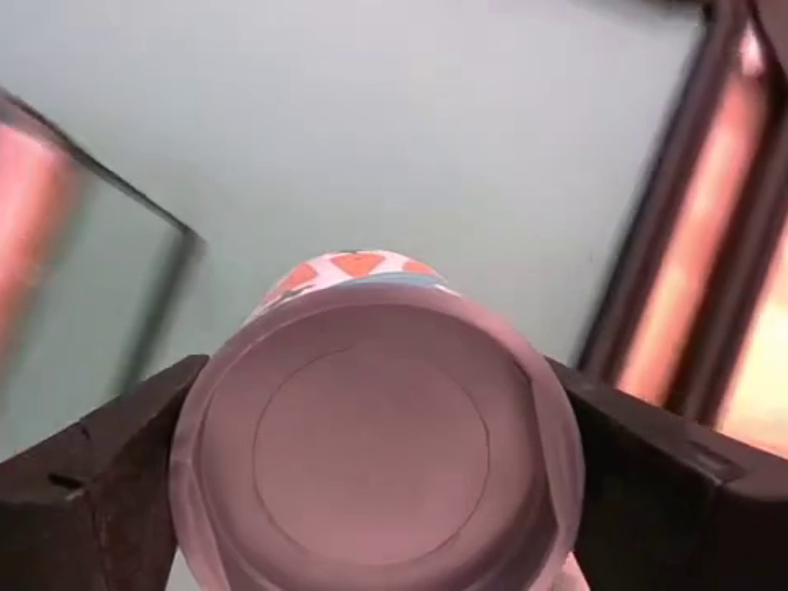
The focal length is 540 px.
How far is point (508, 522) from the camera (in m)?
0.09
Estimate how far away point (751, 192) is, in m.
0.28
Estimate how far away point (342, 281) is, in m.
0.08
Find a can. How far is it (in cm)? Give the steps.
Pixel: (375, 458)
Opposite edges: (179, 420), (573, 420)
Apparent size = 573 − 179 = 394 px
Real size ≈ 6.1 cm
Distance from the camera = focal length × real size ÷ apparent size = 540 × 6.1 ÷ 394 = 8.4 cm
